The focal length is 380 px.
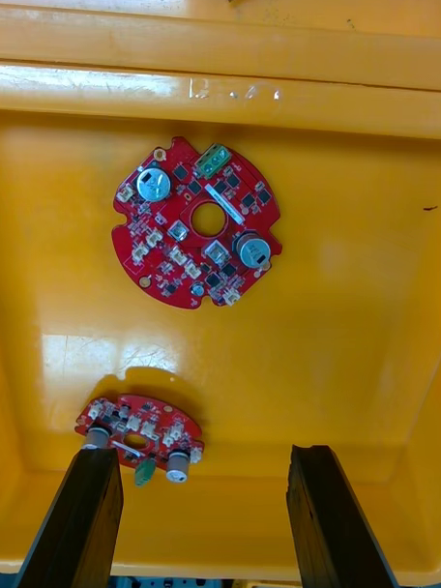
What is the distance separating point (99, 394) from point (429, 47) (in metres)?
0.265

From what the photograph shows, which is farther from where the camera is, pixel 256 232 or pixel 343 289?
pixel 343 289

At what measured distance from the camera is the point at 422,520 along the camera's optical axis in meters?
0.286

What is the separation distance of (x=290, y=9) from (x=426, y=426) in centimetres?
28.1

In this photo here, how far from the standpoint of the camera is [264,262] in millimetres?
203

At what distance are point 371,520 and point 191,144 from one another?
30.3 centimetres

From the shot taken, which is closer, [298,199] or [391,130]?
[391,130]

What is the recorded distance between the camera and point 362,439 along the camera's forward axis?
30.0 cm

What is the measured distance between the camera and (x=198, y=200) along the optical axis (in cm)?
20.4

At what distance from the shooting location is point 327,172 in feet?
0.675

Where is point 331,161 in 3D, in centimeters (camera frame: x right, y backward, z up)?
(5.9, -20.3, 7.1)

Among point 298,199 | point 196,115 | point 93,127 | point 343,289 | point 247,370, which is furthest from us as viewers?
point 247,370

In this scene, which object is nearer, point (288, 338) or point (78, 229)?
point (78, 229)

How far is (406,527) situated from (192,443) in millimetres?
173

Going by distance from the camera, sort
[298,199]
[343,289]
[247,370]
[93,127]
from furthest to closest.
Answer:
[247,370]
[343,289]
[298,199]
[93,127]

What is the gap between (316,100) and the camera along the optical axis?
0.131 metres

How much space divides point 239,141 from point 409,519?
0.299 metres

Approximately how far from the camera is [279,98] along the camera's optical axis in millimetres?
130

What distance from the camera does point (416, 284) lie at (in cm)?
23.9

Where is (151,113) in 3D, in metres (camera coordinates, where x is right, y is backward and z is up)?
(-0.024, -0.131, 0.064)

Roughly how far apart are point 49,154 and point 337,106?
14.8 centimetres

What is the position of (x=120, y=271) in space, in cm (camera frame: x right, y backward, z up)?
(-6.1, -22.8, 1.4)

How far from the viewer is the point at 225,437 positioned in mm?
294
